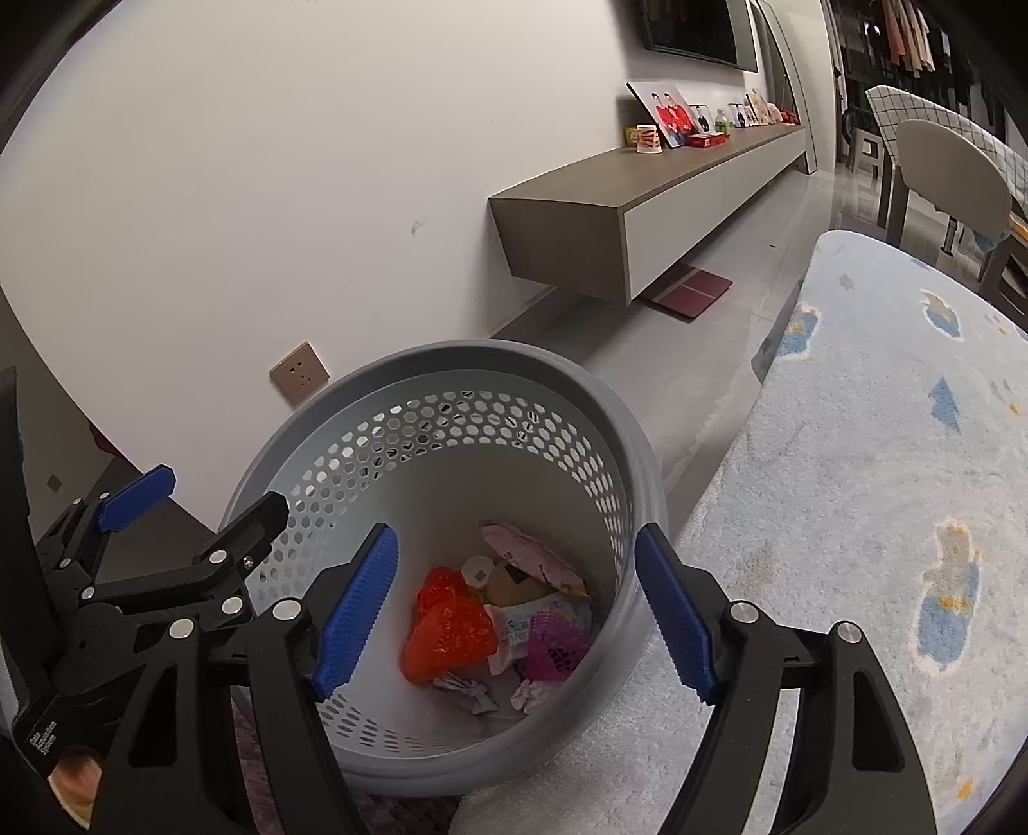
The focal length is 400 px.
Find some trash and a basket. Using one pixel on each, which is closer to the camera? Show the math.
Trash: at (515, 546), depth ~ 37.1 cm
Basket: at (434, 442), depth ~ 31.8 cm
Depths: 31.8 < 37.1
Closer: basket
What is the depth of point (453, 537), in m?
0.386
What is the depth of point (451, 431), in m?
0.312
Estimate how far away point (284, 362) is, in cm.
58.8
